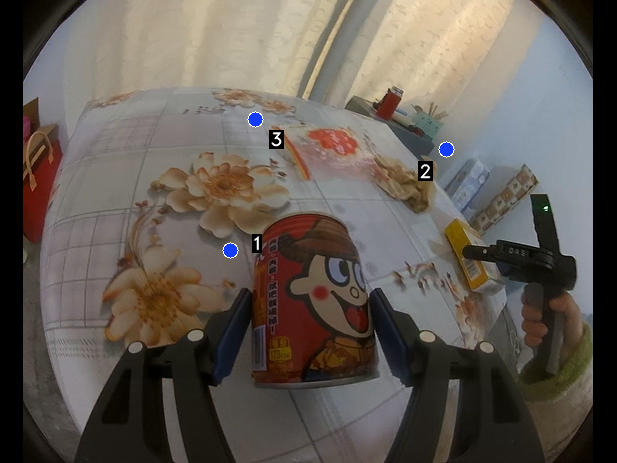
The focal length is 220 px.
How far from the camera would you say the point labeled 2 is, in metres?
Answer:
1.126 m
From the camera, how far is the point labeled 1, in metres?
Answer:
0.160 m
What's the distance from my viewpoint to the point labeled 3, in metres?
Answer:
0.299 m
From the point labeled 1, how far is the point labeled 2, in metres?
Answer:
1.486 m
